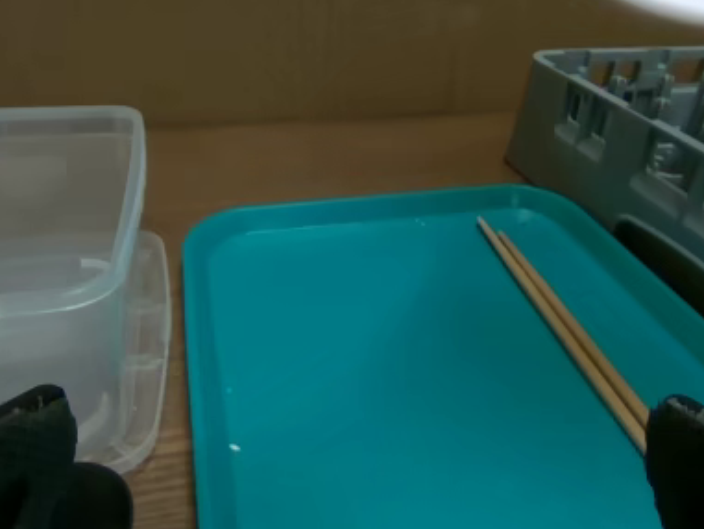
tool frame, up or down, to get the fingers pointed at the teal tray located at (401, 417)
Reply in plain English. Shift down.
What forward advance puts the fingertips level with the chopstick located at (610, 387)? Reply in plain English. About 178 millimeters.
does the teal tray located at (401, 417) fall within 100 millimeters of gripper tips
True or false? False.
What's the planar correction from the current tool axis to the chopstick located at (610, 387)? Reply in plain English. Move 134 millimeters right and 158 millimeters down.
